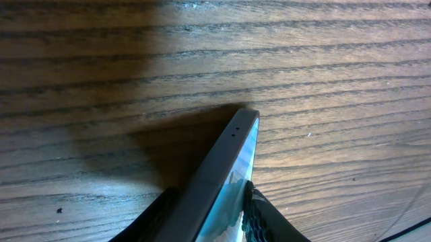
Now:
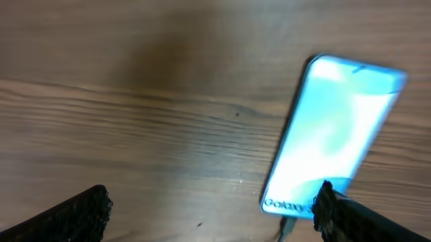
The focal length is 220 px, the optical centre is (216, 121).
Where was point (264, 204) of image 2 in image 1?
out of view
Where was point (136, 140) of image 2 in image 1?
out of view
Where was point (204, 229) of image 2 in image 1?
out of view
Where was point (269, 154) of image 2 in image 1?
out of view
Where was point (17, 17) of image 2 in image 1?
out of view
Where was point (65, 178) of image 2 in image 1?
out of view
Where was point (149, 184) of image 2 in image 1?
out of view
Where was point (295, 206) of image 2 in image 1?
out of view
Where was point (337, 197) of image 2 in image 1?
on the gripper
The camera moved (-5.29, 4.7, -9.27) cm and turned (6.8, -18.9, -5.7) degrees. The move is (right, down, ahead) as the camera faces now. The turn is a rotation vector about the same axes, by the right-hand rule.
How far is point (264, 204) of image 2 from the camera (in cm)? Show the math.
Same point in image 1: out of view, so can't triangulate
Estimated depth ≈ 21.8 cm
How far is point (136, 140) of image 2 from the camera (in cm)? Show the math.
Same point in image 1: out of view, so can't triangulate
Estimated depth ≈ 19.9 cm
